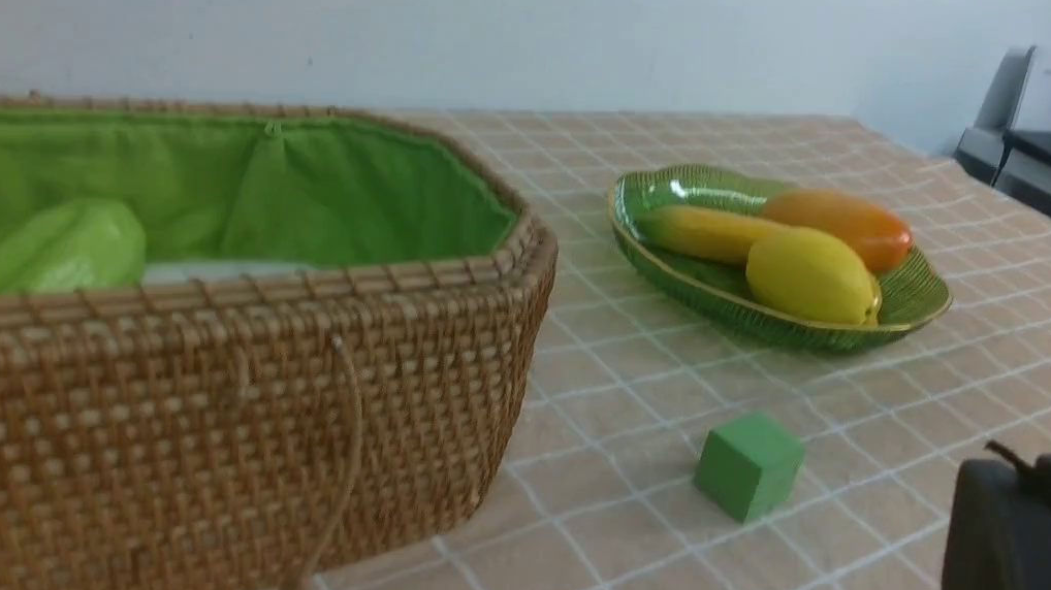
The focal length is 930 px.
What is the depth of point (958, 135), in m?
1.44
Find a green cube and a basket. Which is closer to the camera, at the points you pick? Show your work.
Green cube: pixel (749, 465), depth ≈ 44.7 cm
Basket: pixel (249, 403), depth ≈ 29.2 cm
Compare the depths: 29.2 < 44.7
Closer to the camera: basket
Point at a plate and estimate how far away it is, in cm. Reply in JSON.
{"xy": [898, 305], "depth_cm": 65.9}
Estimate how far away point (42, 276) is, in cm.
35.0
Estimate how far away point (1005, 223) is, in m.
1.03
